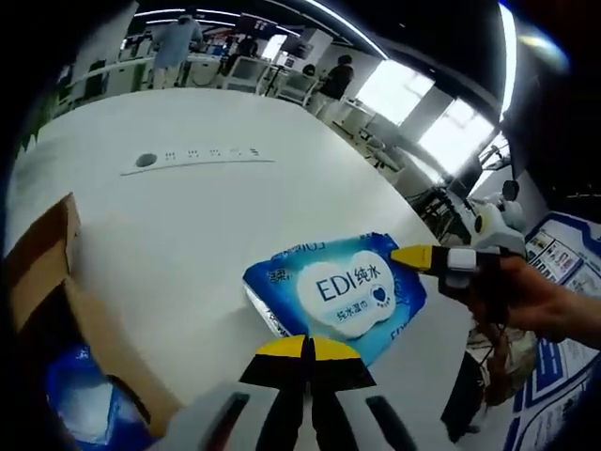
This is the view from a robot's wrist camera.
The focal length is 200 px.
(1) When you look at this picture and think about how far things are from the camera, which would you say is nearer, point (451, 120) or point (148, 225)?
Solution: point (148, 225)
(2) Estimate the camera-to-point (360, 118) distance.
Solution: about 350.9 cm
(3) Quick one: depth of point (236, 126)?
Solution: about 40.3 cm
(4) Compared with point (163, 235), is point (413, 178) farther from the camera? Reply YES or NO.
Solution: YES
